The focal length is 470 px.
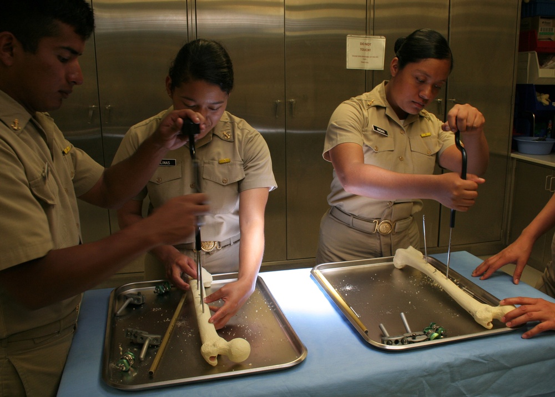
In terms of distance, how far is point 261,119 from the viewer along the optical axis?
11.6 feet

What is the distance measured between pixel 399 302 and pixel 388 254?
19.2 inches

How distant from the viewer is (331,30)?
355 centimetres

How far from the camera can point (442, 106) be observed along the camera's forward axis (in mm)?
3869

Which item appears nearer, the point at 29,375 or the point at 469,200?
the point at 29,375

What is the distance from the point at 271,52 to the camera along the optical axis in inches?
136

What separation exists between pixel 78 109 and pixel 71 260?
250 cm

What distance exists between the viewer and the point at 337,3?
11.5 feet

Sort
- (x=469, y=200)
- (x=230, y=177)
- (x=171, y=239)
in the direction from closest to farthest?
1. (x=171, y=239)
2. (x=469, y=200)
3. (x=230, y=177)

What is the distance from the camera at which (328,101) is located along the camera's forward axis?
11.9 feet

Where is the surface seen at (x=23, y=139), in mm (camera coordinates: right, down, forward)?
(-614, -144, 1147)

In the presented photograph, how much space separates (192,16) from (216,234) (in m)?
2.12

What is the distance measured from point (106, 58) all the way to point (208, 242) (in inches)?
81.2

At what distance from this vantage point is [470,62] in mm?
3881

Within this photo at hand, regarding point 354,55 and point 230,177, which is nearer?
point 230,177

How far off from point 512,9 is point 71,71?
3.84m

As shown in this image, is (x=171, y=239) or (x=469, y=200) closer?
(x=171, y=239)

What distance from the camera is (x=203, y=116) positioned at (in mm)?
1559

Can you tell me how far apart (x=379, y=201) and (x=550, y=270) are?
0.67m

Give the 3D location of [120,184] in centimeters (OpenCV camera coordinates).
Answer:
(-50, -5, 150)

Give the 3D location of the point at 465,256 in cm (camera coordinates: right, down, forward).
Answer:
(73, 23, 186)

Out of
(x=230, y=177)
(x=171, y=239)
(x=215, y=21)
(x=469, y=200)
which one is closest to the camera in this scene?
(x=171, y=239)

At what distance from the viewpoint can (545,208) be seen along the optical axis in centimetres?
178
